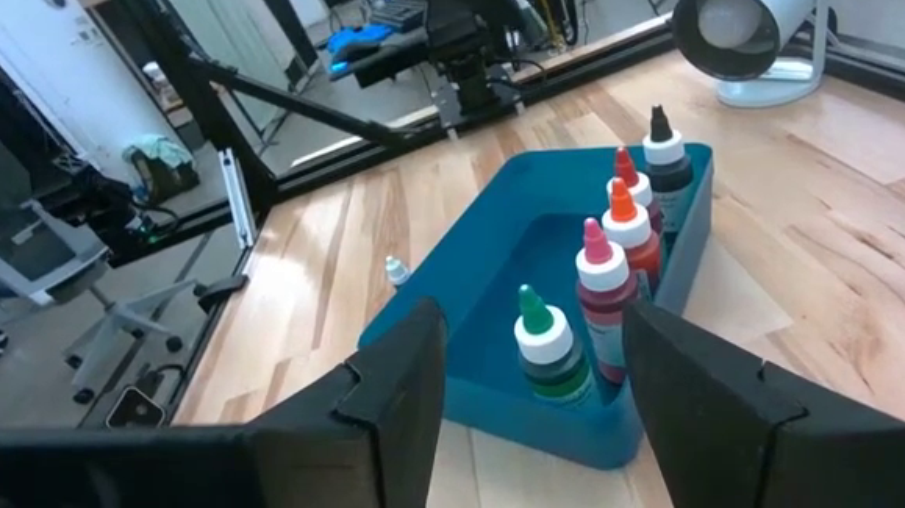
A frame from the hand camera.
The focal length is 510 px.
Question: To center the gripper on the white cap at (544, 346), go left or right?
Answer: right

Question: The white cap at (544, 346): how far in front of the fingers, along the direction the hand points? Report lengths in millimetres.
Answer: 117 millimetres

